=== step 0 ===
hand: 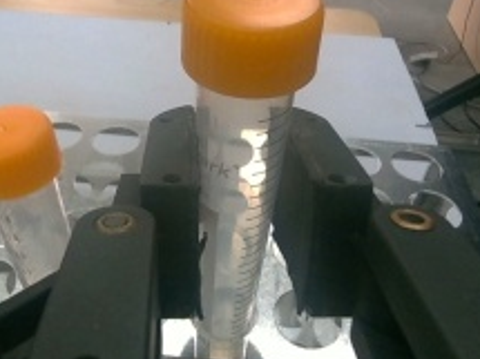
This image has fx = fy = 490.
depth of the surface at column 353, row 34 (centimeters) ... 47
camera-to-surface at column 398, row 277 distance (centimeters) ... 7
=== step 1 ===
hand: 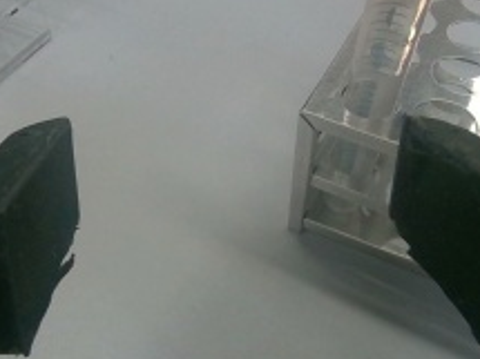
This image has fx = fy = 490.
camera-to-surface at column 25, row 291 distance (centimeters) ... 7
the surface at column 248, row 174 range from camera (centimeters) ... 23
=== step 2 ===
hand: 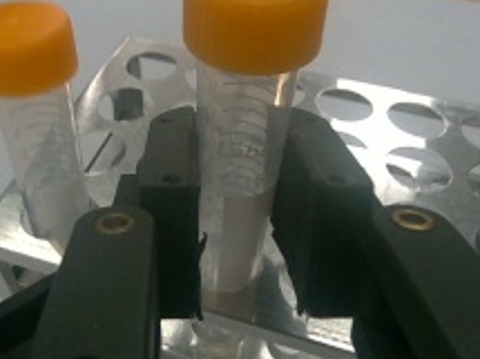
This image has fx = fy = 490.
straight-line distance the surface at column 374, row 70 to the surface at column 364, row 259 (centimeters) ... 25
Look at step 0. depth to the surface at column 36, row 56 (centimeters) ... 37
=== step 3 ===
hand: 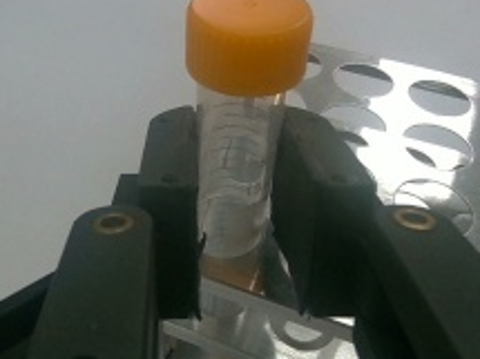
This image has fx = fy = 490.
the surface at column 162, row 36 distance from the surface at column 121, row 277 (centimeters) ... 26
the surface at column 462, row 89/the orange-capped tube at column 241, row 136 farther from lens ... surface at column 462, row 89
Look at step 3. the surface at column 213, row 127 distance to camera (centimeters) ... 8
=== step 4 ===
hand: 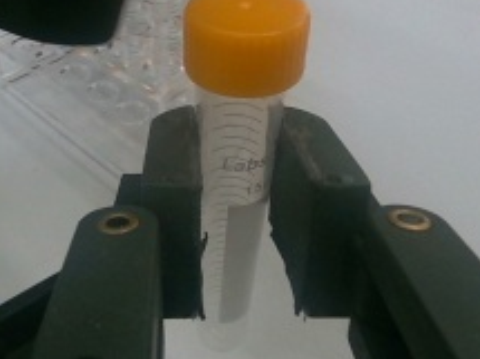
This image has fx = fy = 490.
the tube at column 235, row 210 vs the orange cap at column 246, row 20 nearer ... orange cap
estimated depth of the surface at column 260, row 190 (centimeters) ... 9
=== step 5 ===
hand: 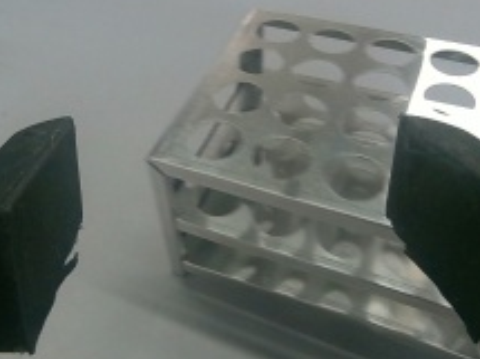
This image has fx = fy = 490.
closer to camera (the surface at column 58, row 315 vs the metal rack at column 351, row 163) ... metal rack at column 351, row 163
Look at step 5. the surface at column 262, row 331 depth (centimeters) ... 20
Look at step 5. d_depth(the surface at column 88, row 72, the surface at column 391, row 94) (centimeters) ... 13
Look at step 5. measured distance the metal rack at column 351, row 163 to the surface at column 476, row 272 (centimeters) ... 7
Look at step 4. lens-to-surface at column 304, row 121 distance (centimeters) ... 9
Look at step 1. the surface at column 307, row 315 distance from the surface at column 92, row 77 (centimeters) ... 18
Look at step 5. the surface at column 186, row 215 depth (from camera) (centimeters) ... 18
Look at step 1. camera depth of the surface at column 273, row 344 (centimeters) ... 19
